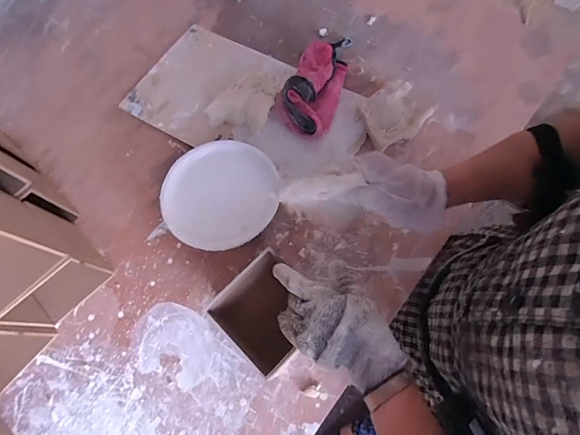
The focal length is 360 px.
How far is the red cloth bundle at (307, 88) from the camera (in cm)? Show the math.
Edges: (342, 38), (309, 138)
Real span ≈ 18.5 cm
Span in the image = √((342 - 309)² + (138 - 38)²) = 105 px
Depth = focal length × real span / span in the image = 360 × 18.5 / 105 = 63.4 cm
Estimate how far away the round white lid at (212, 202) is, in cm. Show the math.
Edges: (159, 195), (278, 195)
Real span ≈ 17.7 cm
Span in the image = 278 - 159 = 119 px
Depth = focal length × real span / span in the image = 360 × 17.7 / 119 = 53.5 cm
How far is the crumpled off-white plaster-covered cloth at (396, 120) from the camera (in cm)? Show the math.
Edges: (373, 146), (433, 107)
Real span ≈ 12.1 cm
Span in the image = √((433 - 373)² + (146 - 107)²) = 72 px
Depth = focal length × real span / span in the image = 360 × 12.1 / 72 = 60.5 cm
